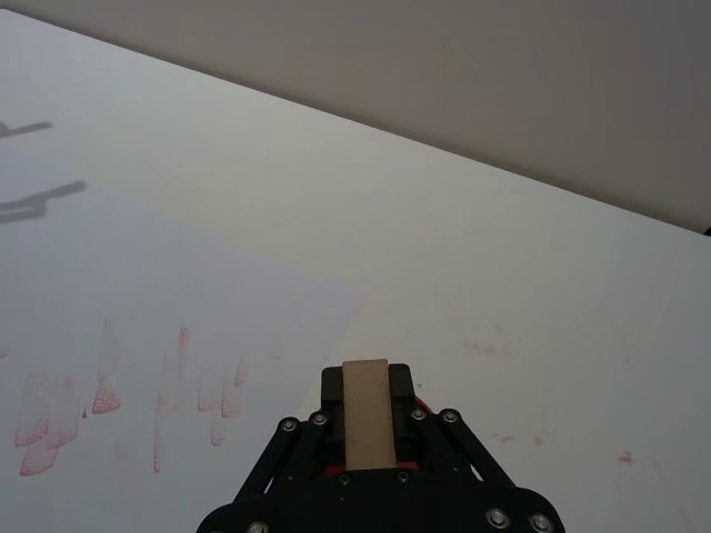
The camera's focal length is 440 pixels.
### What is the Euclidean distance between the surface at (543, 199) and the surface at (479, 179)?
roughly 2.1 inches

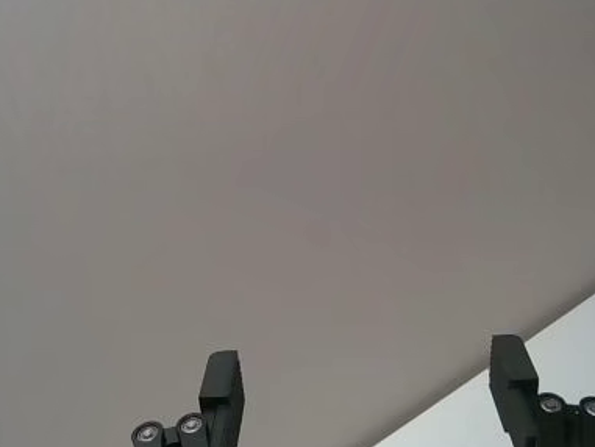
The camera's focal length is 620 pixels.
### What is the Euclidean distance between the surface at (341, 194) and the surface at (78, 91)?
roughly 6.4 inches

